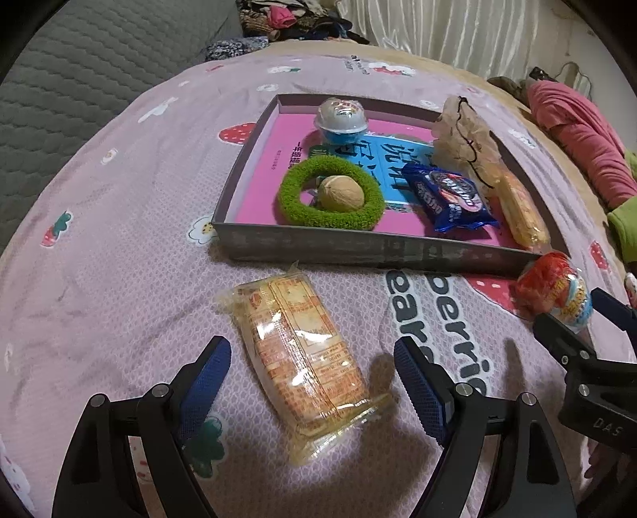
Prompt: Determine the distance from point (480, 161) to the crackers seen at (303, 359).
1: 13.9 centimetres 2: 24.5 centimetres
Response: 2: 24.5 centimetres

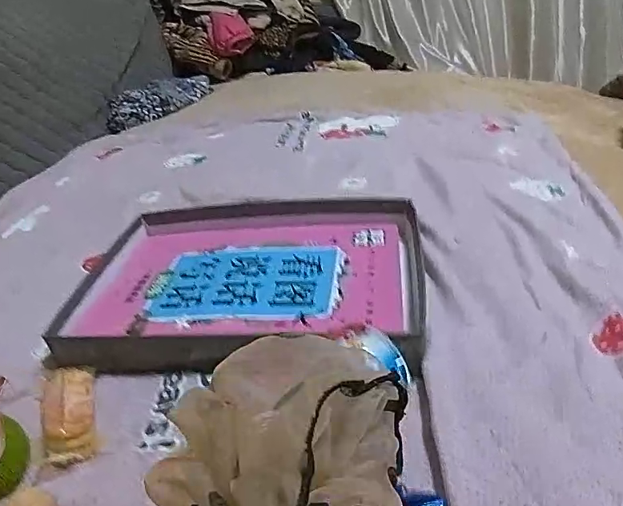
Prompt: Determine the distance from point (622, 465) to the beige drawstring pouch seen at (291, 424).
1: 37.2 centimetres 2: 15.5 centimetres 3: 24.0 centimetres
Response: 3: 24.0 centimetres

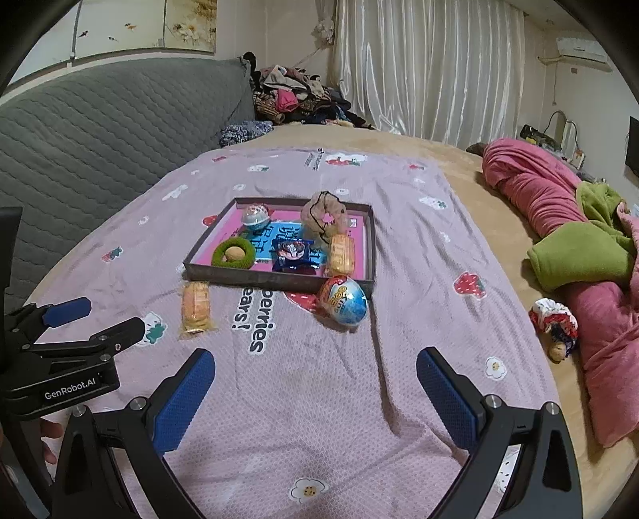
Prompt: Determine the distance from the red-and-blue foil egg seen at (346, 300) to point (154, 216).
1: 19.3 centimetres 2: 54.2 centimetres 3: 90.8 centimetres 4: 32.3 centimetres
Response: 2: 54.2 centimetres

